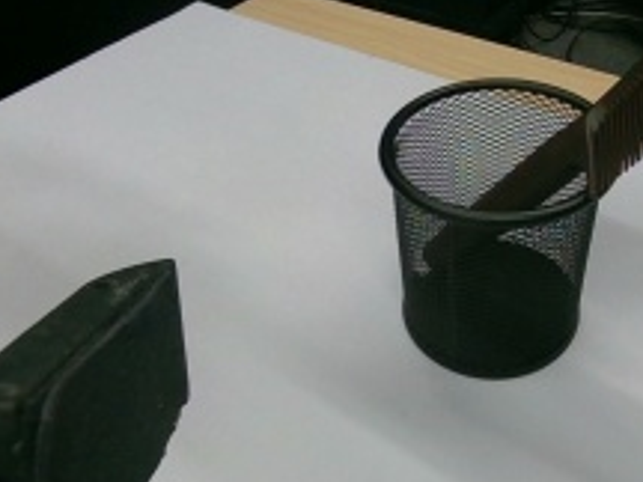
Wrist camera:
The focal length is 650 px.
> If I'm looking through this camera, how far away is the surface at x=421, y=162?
~272 mm
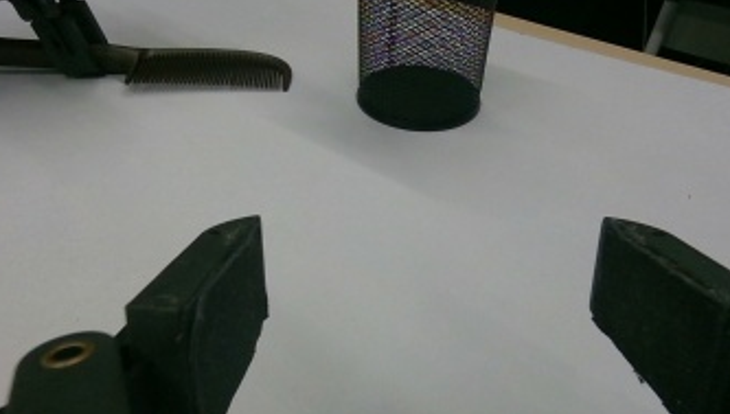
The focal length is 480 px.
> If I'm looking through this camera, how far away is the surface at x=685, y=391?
~70 mm
